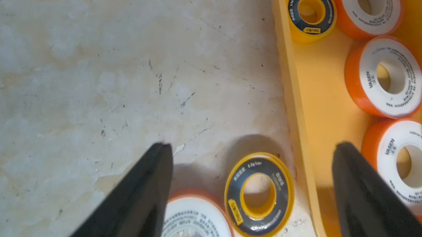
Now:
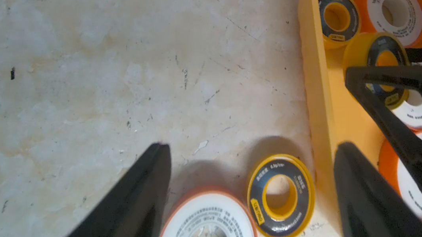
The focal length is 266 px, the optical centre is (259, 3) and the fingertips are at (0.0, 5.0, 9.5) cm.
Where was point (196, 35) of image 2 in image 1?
[169, 39]
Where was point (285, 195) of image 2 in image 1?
[265, 193]
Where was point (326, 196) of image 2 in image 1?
[303, 192]
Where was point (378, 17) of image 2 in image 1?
[354, 7]
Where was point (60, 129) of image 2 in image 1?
[33, 142]
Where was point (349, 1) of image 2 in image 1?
out of view
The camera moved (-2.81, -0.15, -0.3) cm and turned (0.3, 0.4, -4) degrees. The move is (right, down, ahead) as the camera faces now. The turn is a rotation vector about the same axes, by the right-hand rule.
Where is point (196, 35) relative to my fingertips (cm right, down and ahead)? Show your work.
Match in image 1: (169, 39)
Lens distortion: small
Without the rotation = (169, 39) rotated by (-0.3, -0.4, 4) degrees = (165, 34)
Parallax in x = 165 − 196 = -31 px
Pixels from centre = 165 − 259 = -94 px
Depth = (focal length × move right − pixels from centre × move ahead) / parallax = (266 × (-2.81) − (-94) × (-0.3)) / (-31) = (-747.46 − 28.2) / (-31) = -775.66 / (-31) = 25.0 cm
Right of the camera ≈ -5.9 cm
Down from the camera ≈ 2.8 cm
From the fingertips = (right, down, depth) − fingertips = (-5.9, 2.8, 25.0) − (0.0, 5.0, 9.5) = (-5.9, -2.2, 15.5) cm
Between the fingers? no
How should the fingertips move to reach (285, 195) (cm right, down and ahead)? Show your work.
Match in image 1: (265, 193)
Lens distortion: small
Without the rotation = (265, 193) rotated by (-0.3, -0.4, 4) degrees = (250, 195)
Parallax in x = 250 − 285 = -35 px
Pixels from centre = 250 − 259 = -9 px
Depth = (focal length × move right − pixels from centre × move ahead) / parallax = (266 × (-2.81) − (-9) × (-0.3)) / (-35) = (-747.46 − 2.7) / (-35) = -750.16 / (-35) = 21.4 cm
Right of the camera ≈ 2.1 cm
Down from the camera ≈ 14.5 cm
From the fingertips = (right, down, depth) − fingertips = (2.1, 14.5, 21.4) − (0.0, 5.0, 9.5) = (2.1, 9.5, 11.9) cm
Between the fingers? no
